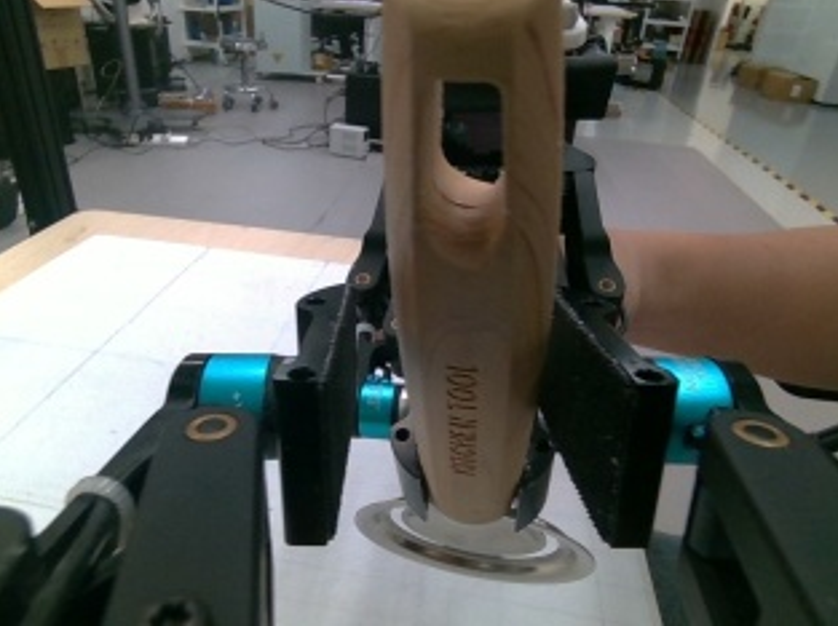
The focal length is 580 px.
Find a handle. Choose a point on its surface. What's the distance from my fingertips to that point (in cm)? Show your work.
Where the fingertips would meet: at (443, 343), depth ≈ 11.4 cm
Handle: at (469, 33), depth ≈ 6.7 cm
Forward = object depth - fingertip depth = 6.7 - 11.4 = -4.7 cm
Right of the fingertips ≈ -0.1 cm
Down from the fingertips ≈ -3.9 cm
Total distance = √(forward² + right² + down²) = √((-4.7)² + (-0.1)² + (-3.9)²) = 6.1 cm
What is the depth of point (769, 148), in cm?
339.3
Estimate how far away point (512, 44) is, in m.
0.07
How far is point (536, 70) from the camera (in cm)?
6.9
